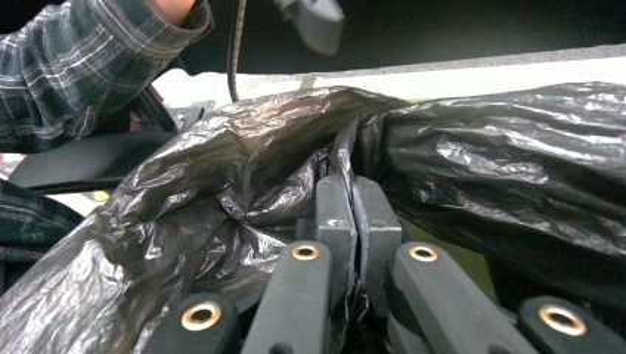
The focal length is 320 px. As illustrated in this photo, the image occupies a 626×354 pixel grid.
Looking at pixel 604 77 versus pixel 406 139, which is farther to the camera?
pixel 604 77

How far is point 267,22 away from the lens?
1038 millimetres

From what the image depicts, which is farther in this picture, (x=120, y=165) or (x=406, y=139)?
(x=120, y=165)

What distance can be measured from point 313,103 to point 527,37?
3.831ft

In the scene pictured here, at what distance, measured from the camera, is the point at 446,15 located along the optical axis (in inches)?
37.95

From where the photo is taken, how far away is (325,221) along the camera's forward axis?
3.32 inches

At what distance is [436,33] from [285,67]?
52.1 centimetres

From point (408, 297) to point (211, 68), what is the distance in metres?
1.369

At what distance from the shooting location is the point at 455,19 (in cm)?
97.5

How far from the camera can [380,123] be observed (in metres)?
0.168

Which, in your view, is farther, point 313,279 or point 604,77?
point 604,77

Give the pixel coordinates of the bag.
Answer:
[501,155]

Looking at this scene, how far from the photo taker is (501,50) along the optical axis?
105.6 cm

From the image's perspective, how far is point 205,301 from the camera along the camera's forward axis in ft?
0.195

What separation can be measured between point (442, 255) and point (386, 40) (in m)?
1.099

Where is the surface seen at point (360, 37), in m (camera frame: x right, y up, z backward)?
(0.158, 0.454, -1.042)

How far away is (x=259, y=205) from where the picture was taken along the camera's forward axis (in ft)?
0.561

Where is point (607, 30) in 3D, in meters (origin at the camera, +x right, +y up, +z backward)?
(0.914, 0.455, -0.992)
